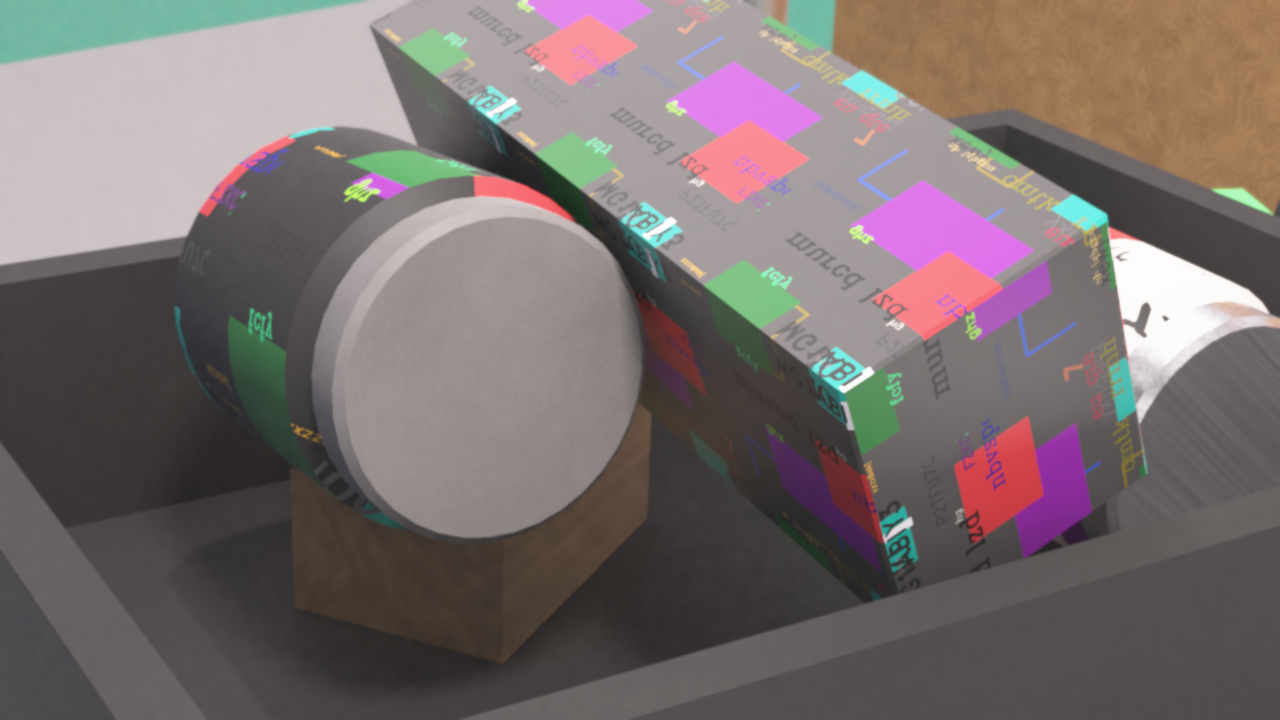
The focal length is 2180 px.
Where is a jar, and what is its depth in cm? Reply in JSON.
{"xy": [411, 332], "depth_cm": 44.6}
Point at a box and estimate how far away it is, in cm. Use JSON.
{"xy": [807, 271], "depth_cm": 43.1}
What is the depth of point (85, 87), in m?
0.970
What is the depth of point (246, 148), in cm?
89.8
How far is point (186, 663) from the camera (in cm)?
52.2
